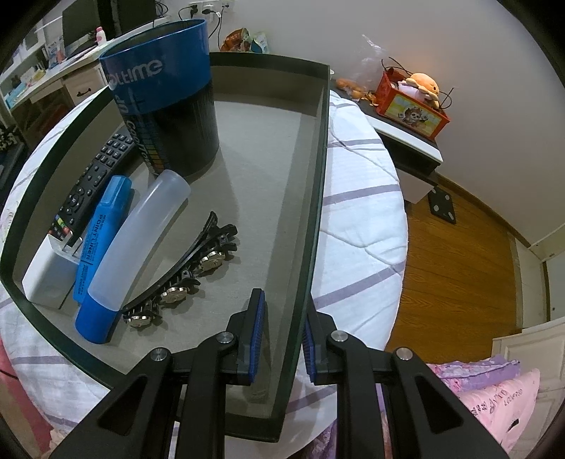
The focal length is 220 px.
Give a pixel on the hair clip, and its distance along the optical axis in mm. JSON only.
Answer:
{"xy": [186, 271], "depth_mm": 127}

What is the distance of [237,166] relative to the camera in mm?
169

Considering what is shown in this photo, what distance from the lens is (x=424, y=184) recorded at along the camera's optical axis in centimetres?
89.7

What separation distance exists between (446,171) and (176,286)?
170.4cm

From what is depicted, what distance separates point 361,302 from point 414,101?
971 millimetres

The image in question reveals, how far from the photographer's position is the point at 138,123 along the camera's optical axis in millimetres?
98

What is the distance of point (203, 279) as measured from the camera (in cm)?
13.3

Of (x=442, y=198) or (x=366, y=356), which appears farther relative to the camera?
(x=442, y=198)

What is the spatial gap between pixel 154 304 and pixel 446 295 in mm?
1349

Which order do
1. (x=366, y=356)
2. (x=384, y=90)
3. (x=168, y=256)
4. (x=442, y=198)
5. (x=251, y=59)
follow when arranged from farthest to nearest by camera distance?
(x=442, y=198)
(x=384, y=90)
(x=251, y=59)
(x=168, y=256)
(x=366, y=356)

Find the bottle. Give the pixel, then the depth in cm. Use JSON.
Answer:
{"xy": [141, 243], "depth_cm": 12.0}

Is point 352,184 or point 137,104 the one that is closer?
point 137,104

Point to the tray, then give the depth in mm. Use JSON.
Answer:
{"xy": [318, 184], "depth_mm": 115}

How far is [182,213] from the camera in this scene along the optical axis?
149 mm

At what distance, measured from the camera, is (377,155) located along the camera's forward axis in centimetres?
20.4

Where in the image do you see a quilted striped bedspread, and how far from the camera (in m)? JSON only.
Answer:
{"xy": [357, 197], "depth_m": 0.177}

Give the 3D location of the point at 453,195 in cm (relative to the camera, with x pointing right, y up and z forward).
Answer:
(135.6, 36.3, 125.7)

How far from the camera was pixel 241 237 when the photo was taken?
14.7 cm

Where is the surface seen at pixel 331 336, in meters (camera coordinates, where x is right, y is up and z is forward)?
(0.021, -0.037, 0.079)

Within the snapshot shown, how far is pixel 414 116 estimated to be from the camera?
2.360ft

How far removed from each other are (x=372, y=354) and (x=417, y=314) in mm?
1091
